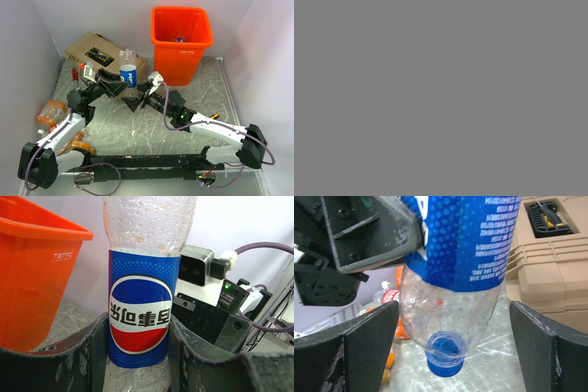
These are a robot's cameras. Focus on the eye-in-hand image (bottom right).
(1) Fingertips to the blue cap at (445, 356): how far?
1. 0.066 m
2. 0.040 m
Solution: 2
